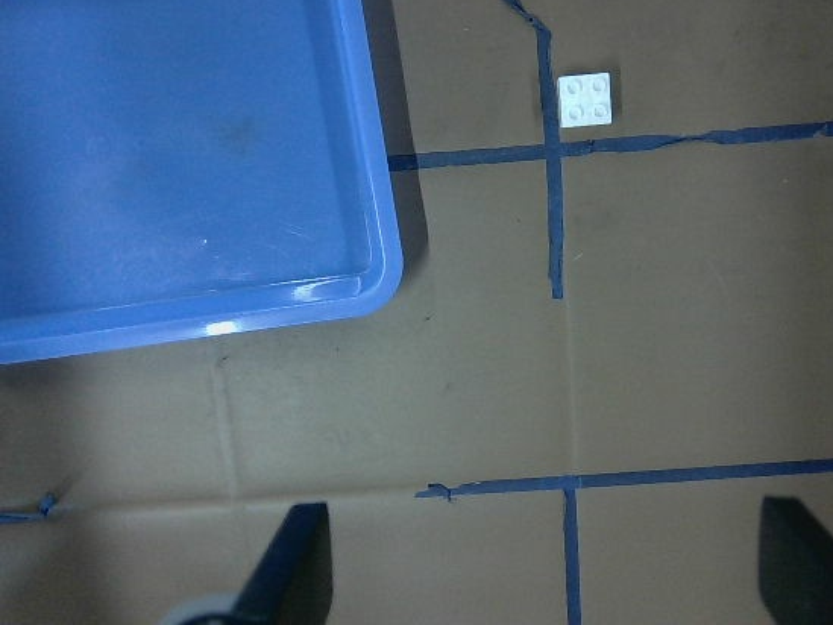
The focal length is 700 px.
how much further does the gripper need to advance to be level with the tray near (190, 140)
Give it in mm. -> Roughly 324 mm.
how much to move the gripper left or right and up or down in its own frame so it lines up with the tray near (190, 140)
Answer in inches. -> It's 8.4 in to the left and 4.3 in up in the gripper's frame.
